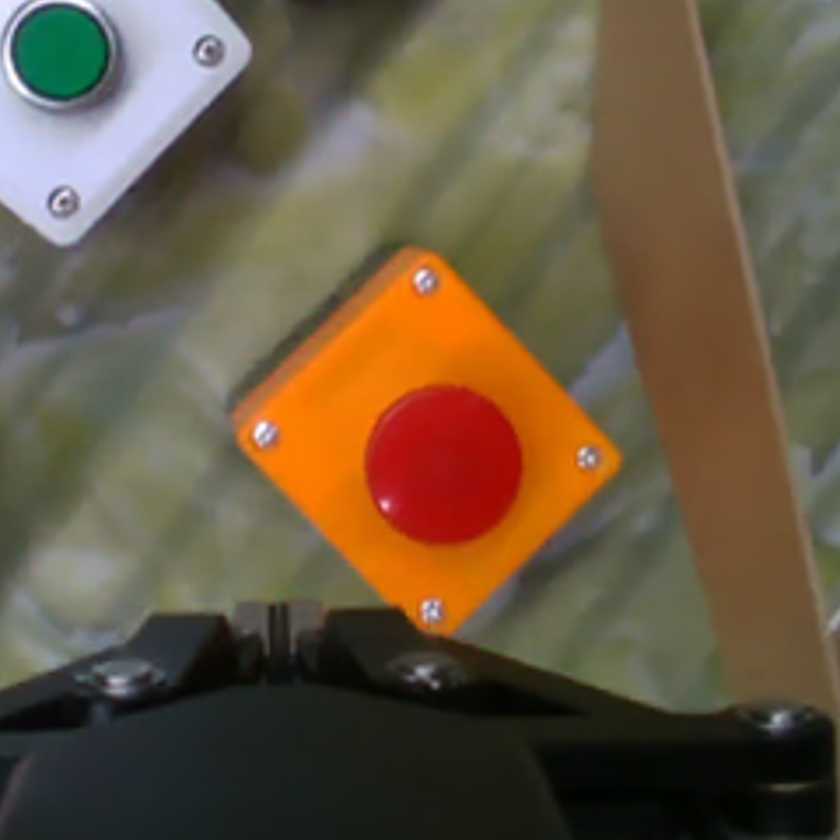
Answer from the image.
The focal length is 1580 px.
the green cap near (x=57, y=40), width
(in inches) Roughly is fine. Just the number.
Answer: 1
